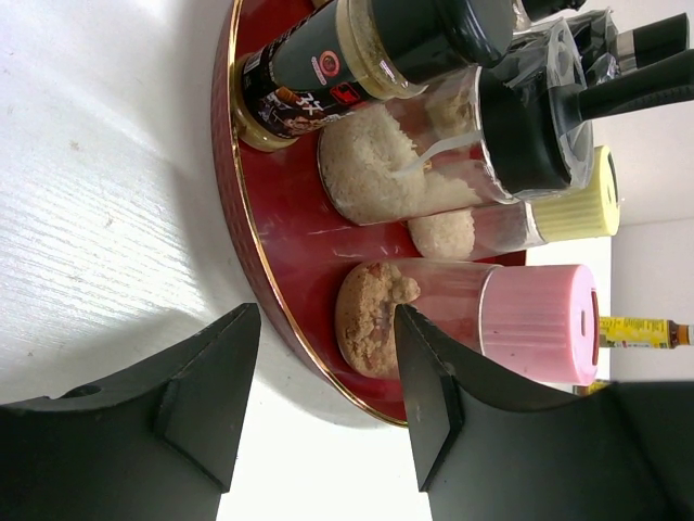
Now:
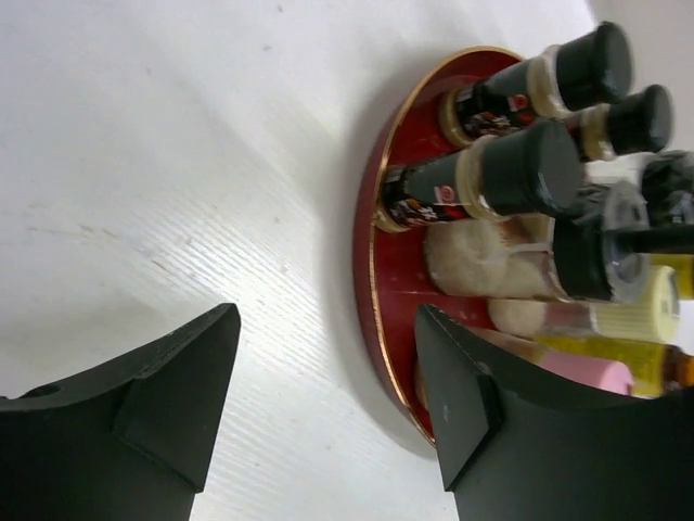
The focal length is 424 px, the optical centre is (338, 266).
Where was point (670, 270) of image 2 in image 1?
[609, 151]
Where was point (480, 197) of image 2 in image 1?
[380, 59]
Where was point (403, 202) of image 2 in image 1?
[273, 95]
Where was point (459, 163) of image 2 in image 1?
[339, 13]
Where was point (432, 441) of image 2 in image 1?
[371, 411]
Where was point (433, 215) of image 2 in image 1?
[317, 106]
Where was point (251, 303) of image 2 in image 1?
[58, 282]
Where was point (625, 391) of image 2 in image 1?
[591, 303]
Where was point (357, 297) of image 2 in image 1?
[237, 247]
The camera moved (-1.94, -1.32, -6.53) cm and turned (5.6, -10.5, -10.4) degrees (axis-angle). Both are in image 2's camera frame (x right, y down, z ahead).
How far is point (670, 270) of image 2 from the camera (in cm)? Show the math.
In image 1: (609, 151)
Lens distortion: small
With the camera's turn undone = (609, 151) rotated by (-5.6, 10.5, 10.4) degrees = (744, 245)
Shift in x = 744 − 670 = 74 px
Pixels from centre = 744 − 338 = 406 px
Depth = (focal length × move right − pixels from centre × move ahead) ÷ shift = (424 × (-1.94) − 406 × (-6.53)) ÷ 74 = (-822.56 − (-2651.18)) ÷ 74 = 1828.62 ÷ 74 = 24.7 cm
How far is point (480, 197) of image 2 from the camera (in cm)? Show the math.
In image 1: (380, 59)
Lens distortion: small
With the camera's turn undone = (380, 59) rotated by (-5.6, 10.5, 10.4) degrees = (491, 118)
Shift in y = 118 − 197 = -79 px
Pixels from centre = 118 − 266 = -148 px
Depth = (focal length × move down − pixels from centre × move ahead) ÷ shift = (424 × (-1.32) − (-148) × (-6.53)) ÷ (-79) = (-559.68 − 966.44) ÷ (-79) = -1526.12 ÷ (-79) = 19.3 cm
